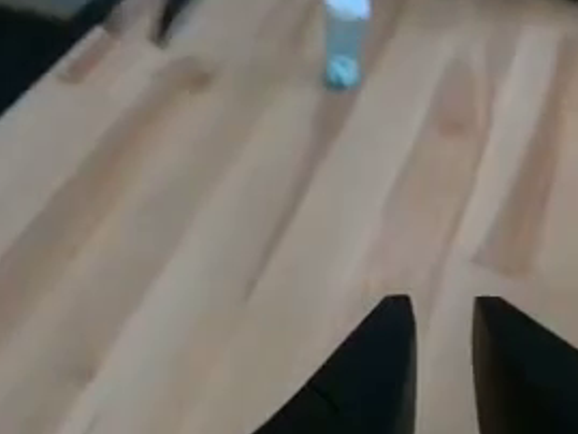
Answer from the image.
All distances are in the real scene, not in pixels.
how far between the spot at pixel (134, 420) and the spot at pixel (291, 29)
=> Roughly 29.8 cm.
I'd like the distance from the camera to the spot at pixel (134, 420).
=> Roughly 31.3 cm.
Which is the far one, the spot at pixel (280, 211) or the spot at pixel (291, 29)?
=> The spot at pixel (291, 29).
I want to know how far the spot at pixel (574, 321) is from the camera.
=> Roughly 34.0 cm.
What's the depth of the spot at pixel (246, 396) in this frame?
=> Roughly 31.9 cm.
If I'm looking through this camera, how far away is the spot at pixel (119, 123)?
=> Roughly 43.8 cm.
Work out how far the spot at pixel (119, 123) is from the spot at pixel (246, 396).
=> Roughly 19.8 cm.
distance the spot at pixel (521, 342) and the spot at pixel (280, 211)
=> Roughly 30.7 cm.
